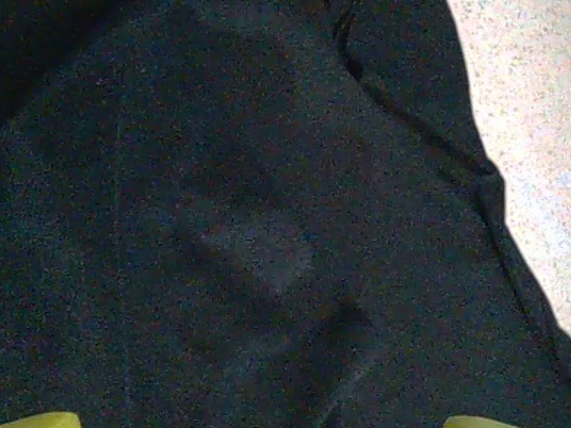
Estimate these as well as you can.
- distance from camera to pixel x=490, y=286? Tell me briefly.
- The camera sees pixel x=490, y=286 at a depth of 37.0 cm.
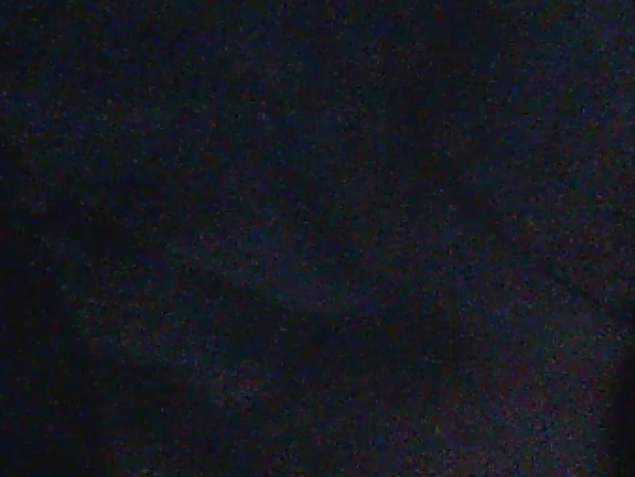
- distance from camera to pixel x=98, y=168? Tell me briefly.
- The camera sees pixel x=98, y=168 at a depth of 8.6 cm.
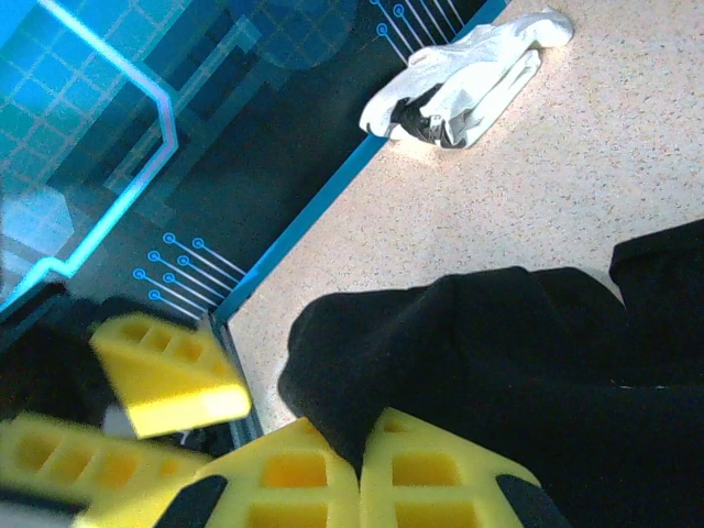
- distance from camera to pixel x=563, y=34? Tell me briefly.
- The camera sees pixel x=563, y=34 at a depth of 48.2 cm.
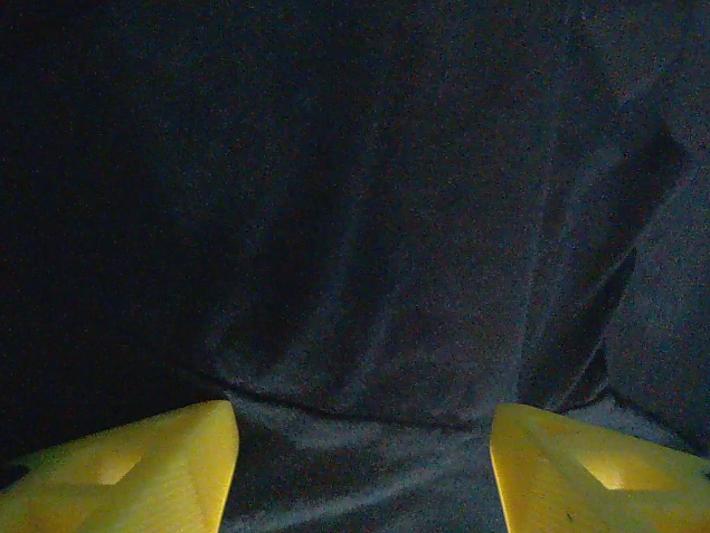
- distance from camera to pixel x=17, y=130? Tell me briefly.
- The camera sees pixel x=17, y=130 at a depth of 6.4 cm.
